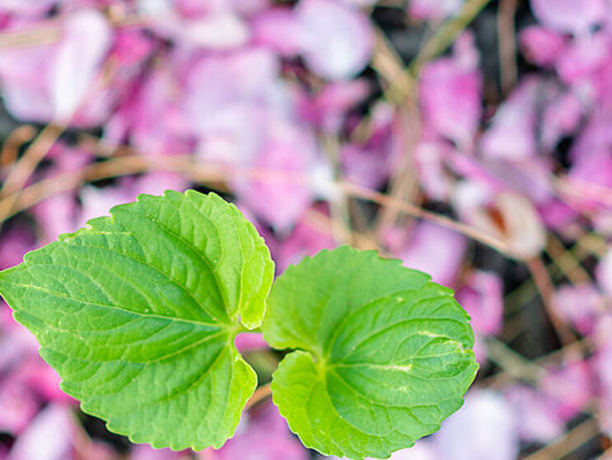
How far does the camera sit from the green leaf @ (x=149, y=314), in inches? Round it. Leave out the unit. 5
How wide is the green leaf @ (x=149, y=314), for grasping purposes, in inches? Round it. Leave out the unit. 1
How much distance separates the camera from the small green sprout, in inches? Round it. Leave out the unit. 5
